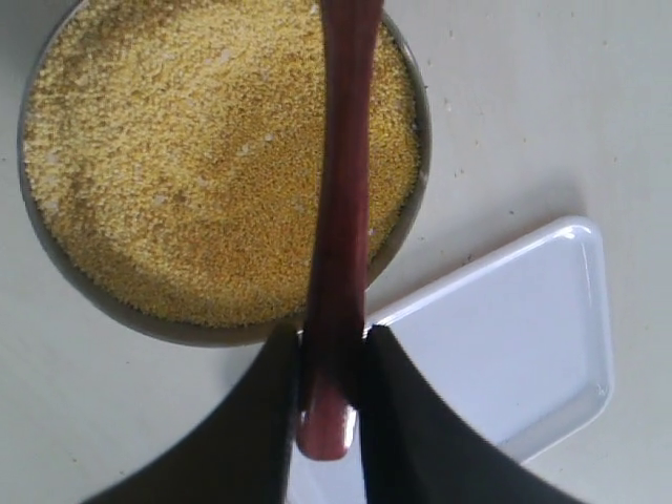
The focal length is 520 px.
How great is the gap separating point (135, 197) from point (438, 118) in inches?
6.76

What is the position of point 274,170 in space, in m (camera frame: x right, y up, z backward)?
(-0.025, 0.025, -0.218)

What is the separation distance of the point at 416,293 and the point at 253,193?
0.15m

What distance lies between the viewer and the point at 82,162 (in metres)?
0.18

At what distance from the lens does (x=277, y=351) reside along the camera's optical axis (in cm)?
10.1

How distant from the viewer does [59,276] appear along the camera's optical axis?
0.25 metres

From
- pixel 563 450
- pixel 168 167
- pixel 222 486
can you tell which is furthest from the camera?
pixel 563 450

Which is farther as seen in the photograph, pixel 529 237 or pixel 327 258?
pixel 529 237

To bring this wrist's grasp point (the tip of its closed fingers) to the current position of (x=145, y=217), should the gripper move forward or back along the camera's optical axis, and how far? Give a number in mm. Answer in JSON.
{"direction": "forward", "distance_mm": 79}

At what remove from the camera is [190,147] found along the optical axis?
20.1 centimetres

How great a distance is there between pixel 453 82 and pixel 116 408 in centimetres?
25.8

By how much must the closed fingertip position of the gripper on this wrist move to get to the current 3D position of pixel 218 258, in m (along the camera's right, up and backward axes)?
(-0.047, 0.020, -0.095)

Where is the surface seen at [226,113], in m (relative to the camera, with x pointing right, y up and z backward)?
(-0.043, 0.046, -0.206)

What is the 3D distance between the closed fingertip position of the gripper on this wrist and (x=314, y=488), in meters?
0.28

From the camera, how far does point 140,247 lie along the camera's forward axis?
0.20m

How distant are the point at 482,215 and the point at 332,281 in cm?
23.8

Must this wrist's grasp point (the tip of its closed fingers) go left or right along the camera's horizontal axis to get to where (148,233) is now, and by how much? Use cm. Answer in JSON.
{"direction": "left", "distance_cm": 7.1}

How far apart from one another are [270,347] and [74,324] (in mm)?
197

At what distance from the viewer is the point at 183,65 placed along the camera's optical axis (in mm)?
186

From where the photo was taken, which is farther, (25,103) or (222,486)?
(25,103)

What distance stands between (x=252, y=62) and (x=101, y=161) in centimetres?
6.7

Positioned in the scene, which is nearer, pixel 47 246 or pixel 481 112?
pixel 47 246

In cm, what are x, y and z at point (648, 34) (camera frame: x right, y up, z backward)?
(19.4, 12.1, -32.2)

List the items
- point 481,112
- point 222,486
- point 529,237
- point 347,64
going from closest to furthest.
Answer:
point 222,486, point 347,64, point 481,112, point 529,237

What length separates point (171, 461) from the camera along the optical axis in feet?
0.22

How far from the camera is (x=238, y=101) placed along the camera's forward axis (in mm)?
207

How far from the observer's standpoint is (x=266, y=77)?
0.20 meters
